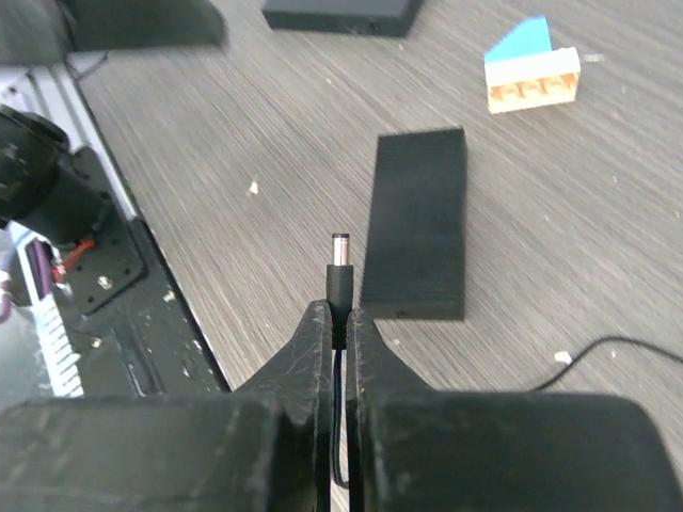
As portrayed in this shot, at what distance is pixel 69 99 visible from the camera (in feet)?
1.832

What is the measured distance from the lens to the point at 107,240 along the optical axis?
1.394ft

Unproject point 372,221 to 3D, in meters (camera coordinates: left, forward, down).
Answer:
(-0.023, 0.326, -0.024)

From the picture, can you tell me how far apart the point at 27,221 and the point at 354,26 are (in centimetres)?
33.8

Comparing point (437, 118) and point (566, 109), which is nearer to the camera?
point (566, 109)

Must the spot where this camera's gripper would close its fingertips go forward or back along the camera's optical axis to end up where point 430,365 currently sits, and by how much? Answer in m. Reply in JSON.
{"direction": "forward", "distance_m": 0.148}

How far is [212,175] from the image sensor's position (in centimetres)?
43.2

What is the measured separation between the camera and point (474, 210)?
1.093 ft

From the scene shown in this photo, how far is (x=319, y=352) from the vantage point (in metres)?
0.101

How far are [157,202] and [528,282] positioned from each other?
33.6 cm

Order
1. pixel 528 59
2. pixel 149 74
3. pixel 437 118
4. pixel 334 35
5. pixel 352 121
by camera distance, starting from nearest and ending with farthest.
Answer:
1. pixel 528 59
2. pixel 437 118
3. pixel 352 121
4. pixel 334 35
5. pixel 149 74

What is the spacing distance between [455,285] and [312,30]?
0.326 metres

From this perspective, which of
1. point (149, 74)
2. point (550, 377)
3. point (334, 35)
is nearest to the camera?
point (550, 377)

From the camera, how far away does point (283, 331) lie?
13.41 inches

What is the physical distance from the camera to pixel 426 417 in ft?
0.109

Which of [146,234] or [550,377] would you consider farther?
[146,234]

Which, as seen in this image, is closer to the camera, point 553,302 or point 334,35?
point 553,302

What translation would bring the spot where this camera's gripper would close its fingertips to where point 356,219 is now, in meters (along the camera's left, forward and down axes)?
(-0.012, 0.213, -0.049)

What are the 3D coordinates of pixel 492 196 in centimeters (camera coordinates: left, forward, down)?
(-11.0, 33.4, -4.3)

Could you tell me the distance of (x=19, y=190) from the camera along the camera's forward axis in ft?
1.131

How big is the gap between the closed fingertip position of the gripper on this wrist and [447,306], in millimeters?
150

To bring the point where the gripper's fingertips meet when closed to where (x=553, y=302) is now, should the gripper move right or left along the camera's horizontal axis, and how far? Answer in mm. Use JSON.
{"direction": "right", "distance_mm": 135}

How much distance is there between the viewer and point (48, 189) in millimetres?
375

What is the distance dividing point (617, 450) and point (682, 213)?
325 mm

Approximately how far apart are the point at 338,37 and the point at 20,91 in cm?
43.8

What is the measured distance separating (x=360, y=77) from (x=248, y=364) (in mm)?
273

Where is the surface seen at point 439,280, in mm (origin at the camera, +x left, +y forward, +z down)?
(-62, 292, 15)
